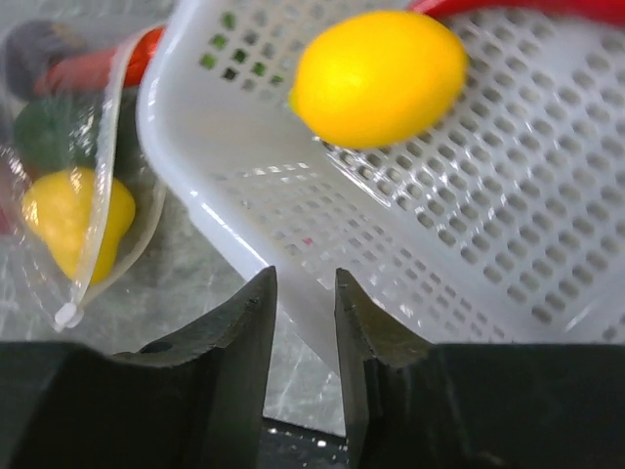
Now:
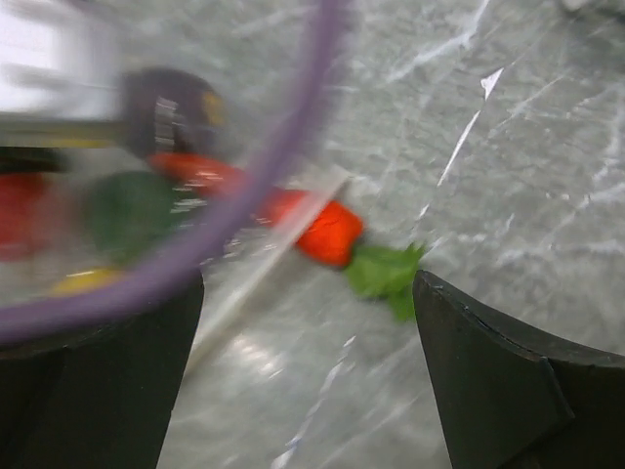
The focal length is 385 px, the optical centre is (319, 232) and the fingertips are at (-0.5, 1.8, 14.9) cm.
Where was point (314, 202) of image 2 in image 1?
[131, 41]
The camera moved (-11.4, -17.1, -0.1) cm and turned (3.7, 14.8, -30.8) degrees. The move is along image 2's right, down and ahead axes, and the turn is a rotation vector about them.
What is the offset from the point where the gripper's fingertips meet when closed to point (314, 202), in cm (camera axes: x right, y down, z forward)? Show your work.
Same point in image 1: (131, 41)
Lens distortion: small
Without the rotation = (131, 41) rotated by (-3.7, -14.8, 30.8) degrees = (144, -54)
Shift in y = -54 - 202 = -256 px
Pixels from centre = -54 - 232 = -286 px
Depth = (focal length × move down - pixels from centre × move ahead) / shift = (385 × (-17.1) - (-286) × (-0.1)) / (-256) = (-6583.5 - 28.6) / (-256) = -6612.1 / (-256) = 25.8 cm
Right of the camera = (x - centre x) × depth / focal length = (314 - 319) × 25.8 / 385 = -0.3 cm
Down from the camera = (y - centre y) × depth / focal length = (202 - 232) × 25.8 / 385 = -2.0 cm
From the fingertips = (right, down, depth) - fingertips = (-0.3, -2.0, 25.8) - (-0.5, 1.8, 14.9) = (0.2, -3.8, 10.9) cm
Between the fingers? no
